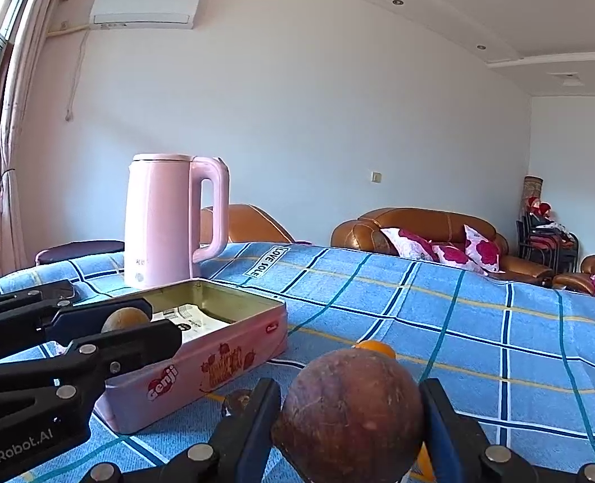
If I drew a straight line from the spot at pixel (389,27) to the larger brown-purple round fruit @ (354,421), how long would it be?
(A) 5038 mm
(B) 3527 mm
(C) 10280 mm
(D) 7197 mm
B
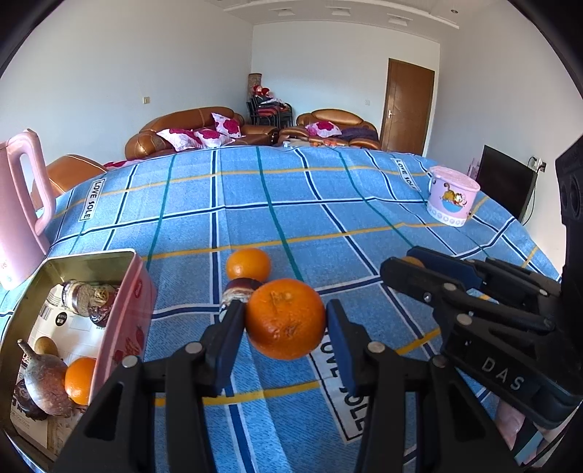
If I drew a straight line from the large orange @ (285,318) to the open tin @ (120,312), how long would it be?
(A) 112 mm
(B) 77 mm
A
